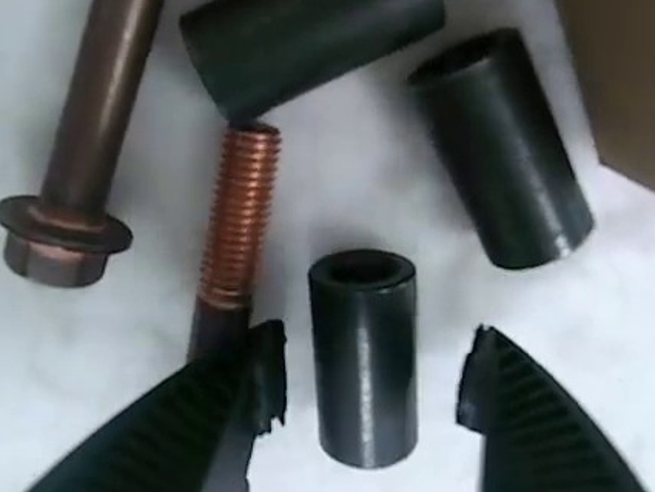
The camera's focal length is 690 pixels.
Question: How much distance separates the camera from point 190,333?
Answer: 0.126 m

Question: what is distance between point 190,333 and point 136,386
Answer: 0.015 m

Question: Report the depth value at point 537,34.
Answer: 0.111 m

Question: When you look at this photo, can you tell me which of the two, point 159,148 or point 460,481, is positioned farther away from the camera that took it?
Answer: point 460,481

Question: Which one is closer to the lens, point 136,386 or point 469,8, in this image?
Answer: point 469,8

